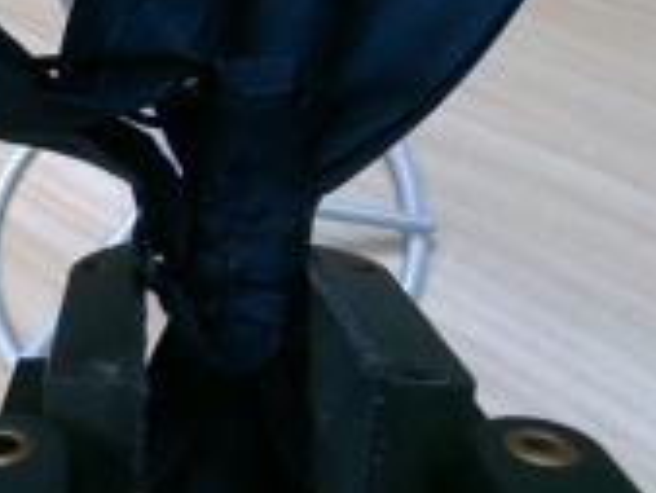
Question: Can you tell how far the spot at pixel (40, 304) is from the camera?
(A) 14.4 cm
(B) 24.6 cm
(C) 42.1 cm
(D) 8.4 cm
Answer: (B)

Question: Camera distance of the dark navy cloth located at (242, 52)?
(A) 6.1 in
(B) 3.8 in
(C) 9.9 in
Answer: (B)

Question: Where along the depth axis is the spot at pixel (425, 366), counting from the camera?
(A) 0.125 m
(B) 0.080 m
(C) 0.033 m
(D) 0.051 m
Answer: (B)

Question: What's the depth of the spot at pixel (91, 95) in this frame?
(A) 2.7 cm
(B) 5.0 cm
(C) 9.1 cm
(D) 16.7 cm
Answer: (C)

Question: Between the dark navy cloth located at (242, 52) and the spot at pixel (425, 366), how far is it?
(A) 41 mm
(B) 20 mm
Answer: (A)

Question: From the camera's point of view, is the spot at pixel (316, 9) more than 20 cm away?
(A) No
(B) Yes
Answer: (A)

